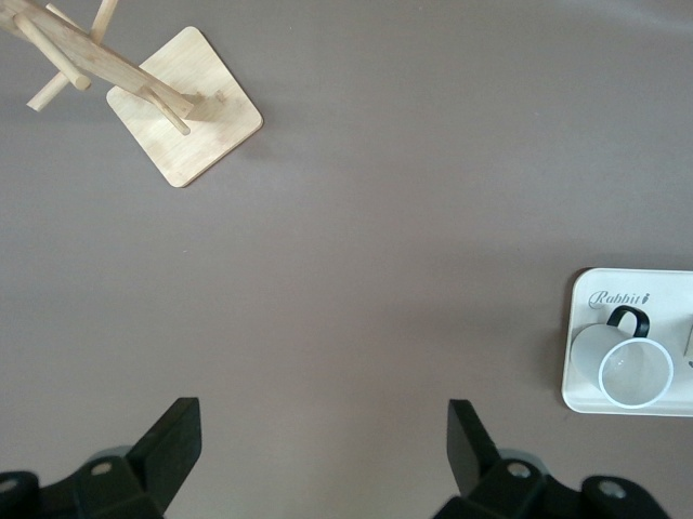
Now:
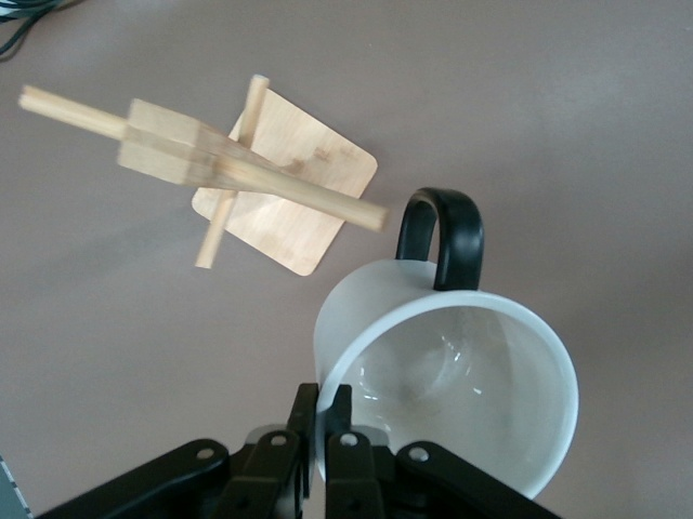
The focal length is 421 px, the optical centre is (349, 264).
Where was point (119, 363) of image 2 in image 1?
[3, 200]
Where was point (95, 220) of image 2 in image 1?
[25, 77]
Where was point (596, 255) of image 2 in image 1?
[410, 263]
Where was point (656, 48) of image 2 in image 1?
[509, 118]
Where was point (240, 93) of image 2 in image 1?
[177, 24]
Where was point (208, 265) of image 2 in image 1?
[36, 108]
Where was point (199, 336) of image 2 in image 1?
[76, 204]
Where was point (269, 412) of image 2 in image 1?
[109, 287]
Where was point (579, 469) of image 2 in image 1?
[341, 432]
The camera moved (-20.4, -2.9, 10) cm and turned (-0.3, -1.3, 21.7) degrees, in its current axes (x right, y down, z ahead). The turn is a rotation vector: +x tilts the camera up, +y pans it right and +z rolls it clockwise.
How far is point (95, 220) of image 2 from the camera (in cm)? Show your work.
In image 1: (25, 77)
Lens distortion: small
Without the rotation = (25, 77) rotated by (0.3, 1.3, -21.7) degrees = (-6, 207)
Shift in x = -6 - 95 = -101 px
Pixels from centre = -6 - 349 = -355 px
Depth = (focal length × move right - pixels from centre × move ahead) / shift = (421 × (-20.4) - (-355) × 10) / (-101) = (-8588.4 - (-3550)) / (-101) = -5038.4 / (-101) = 49.9 cm
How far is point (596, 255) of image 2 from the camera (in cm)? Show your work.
In image 1: (410, 263)
Lens distortion: small
Without the rotation = (410, 263) rotated by (0.3, 1.3, -21.7) degrees = (414, 236)
Shift in x = 414 - 596 = -182 px
Pixels from centre = 414 - 349 = 65 px
Depth = (focal length × move right - pixels from centre × move ahead) / shift = (421 × (-20.4) - 65 × 10) / (-182) = (-8588.4 - 650) / (-182) = -9238.4 / (-182) = 50.8 cm
